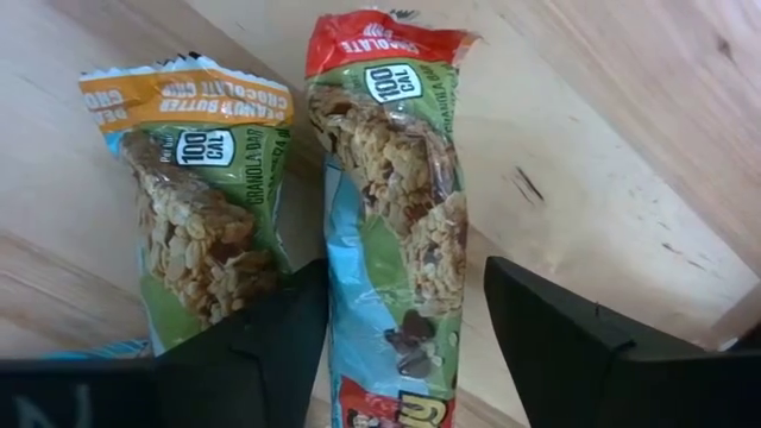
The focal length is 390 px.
If the image is rotated 180 degrees, which side of the red-capped bar at (392, 214) does the orange-capped bar at (195, 195) end up on: right or left? Answer in JSON. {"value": "right"}
A lid slides in horizontally and hides the orange-capped bar at (195, 195) only after hiding the red-capped bar at (392, 214). From which side of the image does it enter: right or left? Answer in JSON. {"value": "right"}
